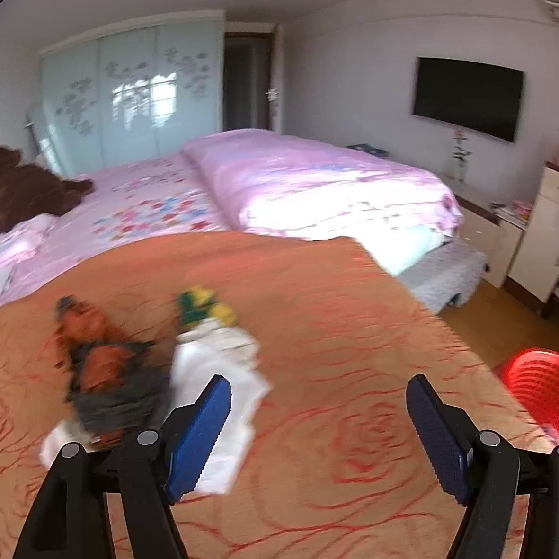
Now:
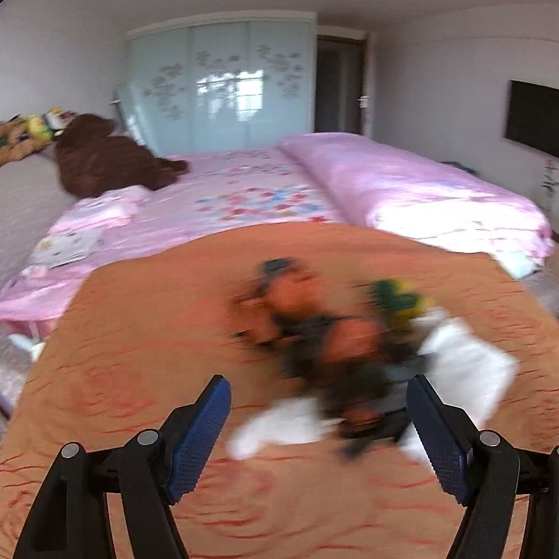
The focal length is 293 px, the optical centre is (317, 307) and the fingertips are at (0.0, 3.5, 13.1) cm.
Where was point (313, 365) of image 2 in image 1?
[80, 390]
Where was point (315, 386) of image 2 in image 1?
[77, 410]
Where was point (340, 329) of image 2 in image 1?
[92, 357]
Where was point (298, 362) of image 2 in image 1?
[74, 388]
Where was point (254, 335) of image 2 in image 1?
[65, 365]
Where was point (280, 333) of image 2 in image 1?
[71, 363]
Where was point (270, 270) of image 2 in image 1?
[60, 308]
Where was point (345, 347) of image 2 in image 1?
[95, 374]
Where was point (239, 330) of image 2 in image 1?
[57, 361]
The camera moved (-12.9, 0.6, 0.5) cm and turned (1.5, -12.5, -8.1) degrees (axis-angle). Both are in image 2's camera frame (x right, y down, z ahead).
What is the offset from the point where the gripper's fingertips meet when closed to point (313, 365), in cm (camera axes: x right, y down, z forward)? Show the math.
In image 1: (80, 390)
Lens distortion: too large to triangulate
Depth by eye ≈ 16.9 cm
Right of the camera = (x - centre x) · depth / focal length = (313 - 317) · 16.9 / 293 = -0.2 cm
Down from the camera = (y - centre y) · depth / focal length = (365 - 307) · 16.9 / 293 = 3.3 cm
Offset = (right, down, depth) - fingertips = (-0.2, 3.3, 16.9) - (0.0, 3.5, 13.1) = (-0.2, -0.2, 3.8) cm
Would the fingertips close on that exact spot? no
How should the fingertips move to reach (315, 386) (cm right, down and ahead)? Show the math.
In image 1: (77, 410)
Lens distortion: too large to triangulate
Depth by eye ≈ 16.7 cm
Right of the camera = (x - centre x) · depth / focal length = (315 - 317) · 16.7 / 293 = -0.1 cm
Down from the camera = (y - centre y) · depth / focal length = (386 - 307) · 16.7 / 293 = 4.5 cm
Offset = (right, down, depth) - fingertips = (-0.1, 4.5, 16.7) - (0.0, 3.5, 13.1) = (-0.1, 1.0, 3.6) cm
Would the fingertips close on that exact spot? no
